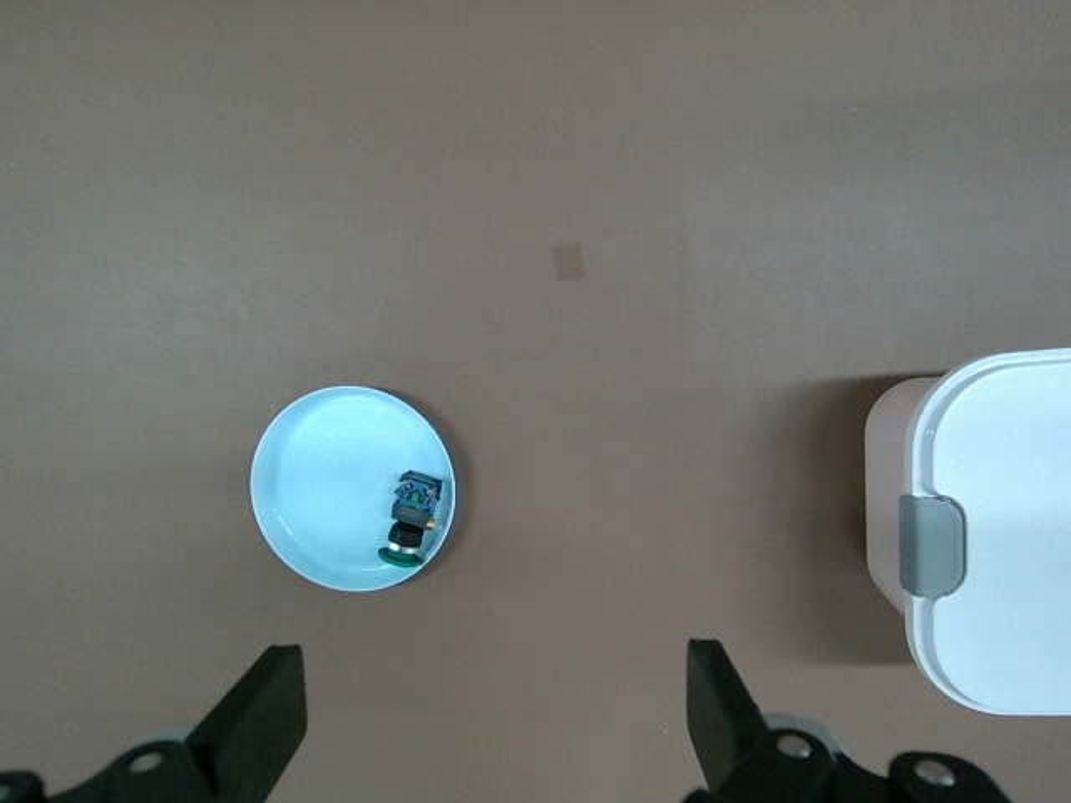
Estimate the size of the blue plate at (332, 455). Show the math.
Real span ≈ 18.3 cm
Edges: (251, 489), (454, 489)
Span in pixels = 454 - 251 = 203 px
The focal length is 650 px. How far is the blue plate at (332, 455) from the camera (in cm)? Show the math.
Distance = focal length · real span / span in pixels = 650 · 18.3 / 203 = 58.6 cm
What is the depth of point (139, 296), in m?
0.59
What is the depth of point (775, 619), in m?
0.57
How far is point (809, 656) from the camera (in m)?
0.58
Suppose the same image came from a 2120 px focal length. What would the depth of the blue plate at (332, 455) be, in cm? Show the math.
Distance = focal length · real span / span in pixels = 2120 · 18.3 / 203 = 191.1 cm
